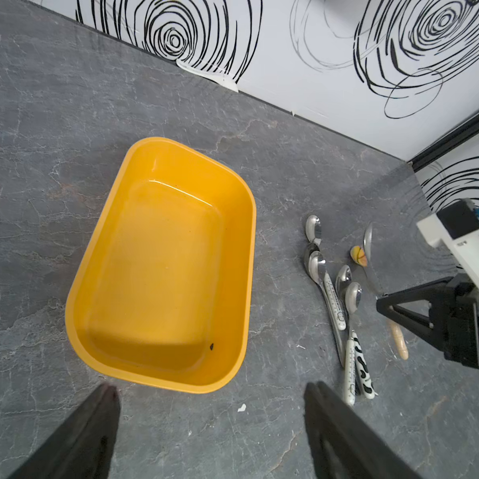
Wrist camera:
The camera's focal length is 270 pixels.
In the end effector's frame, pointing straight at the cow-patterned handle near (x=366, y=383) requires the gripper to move down.
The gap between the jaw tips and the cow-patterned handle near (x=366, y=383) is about 379mm.
